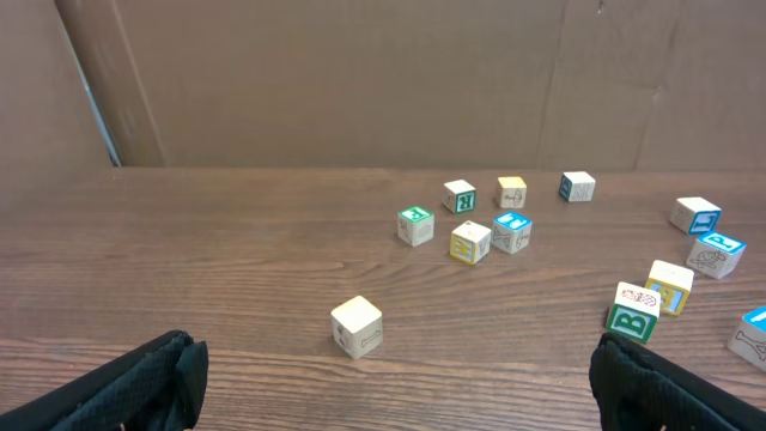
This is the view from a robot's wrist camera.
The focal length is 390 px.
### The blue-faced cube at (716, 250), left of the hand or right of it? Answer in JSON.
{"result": "right"}

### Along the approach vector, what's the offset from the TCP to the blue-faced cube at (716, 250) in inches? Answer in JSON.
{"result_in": 9.4}

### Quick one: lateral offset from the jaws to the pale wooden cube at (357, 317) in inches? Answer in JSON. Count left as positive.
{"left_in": 0.8}

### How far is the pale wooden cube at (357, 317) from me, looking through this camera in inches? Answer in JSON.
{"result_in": 11.7}

